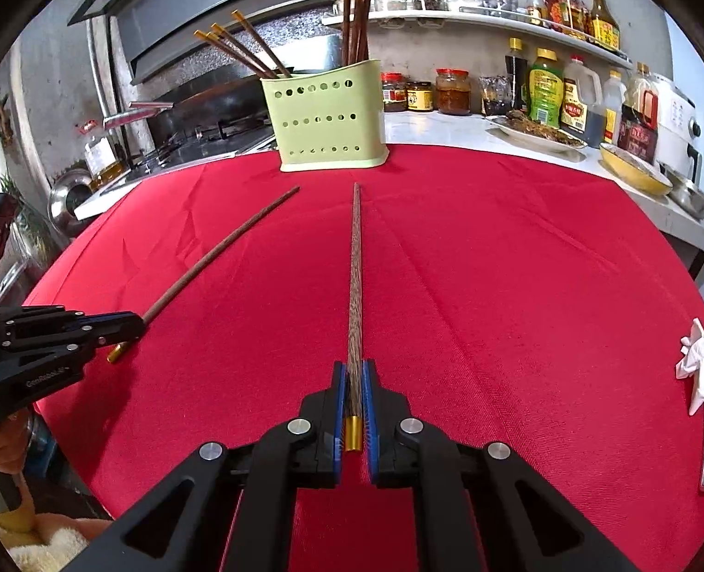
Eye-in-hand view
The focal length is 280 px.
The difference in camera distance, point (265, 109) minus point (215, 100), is 13 cm.
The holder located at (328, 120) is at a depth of 29 cm.
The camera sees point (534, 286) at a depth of 16 cm.
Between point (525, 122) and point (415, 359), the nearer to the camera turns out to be point (415, 359).
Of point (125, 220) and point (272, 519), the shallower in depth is point (272, 519).
